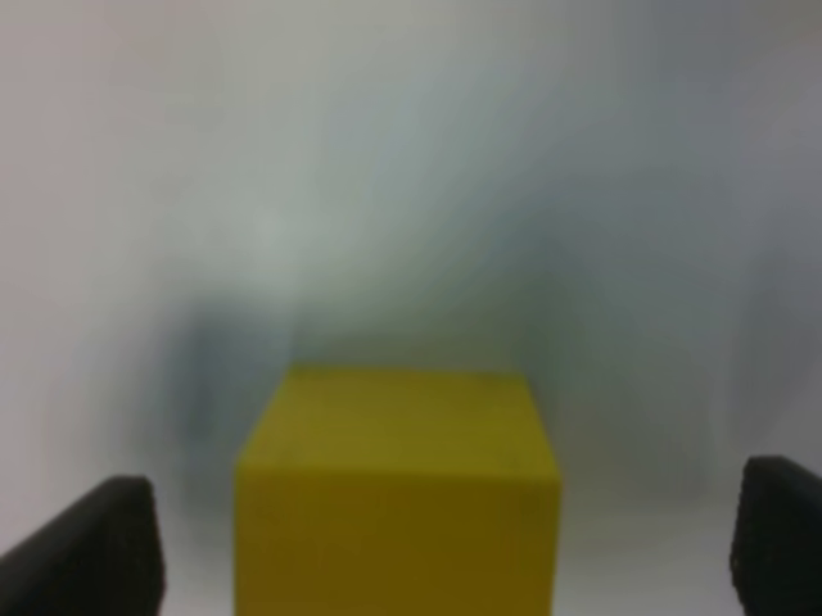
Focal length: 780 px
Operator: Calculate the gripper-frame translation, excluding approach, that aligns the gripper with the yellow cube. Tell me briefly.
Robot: Roughly 0.5 centimeters left and 2.1 centimeters up.
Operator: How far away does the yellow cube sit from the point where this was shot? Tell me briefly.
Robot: It's about 8.9 centimeters away.
